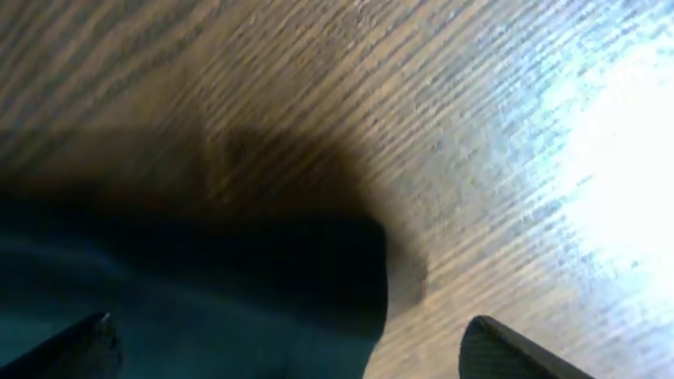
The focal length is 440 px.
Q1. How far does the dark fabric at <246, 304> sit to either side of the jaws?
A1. 0.011 metres to the left.

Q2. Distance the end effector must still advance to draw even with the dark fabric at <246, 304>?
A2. 0.016 metres.

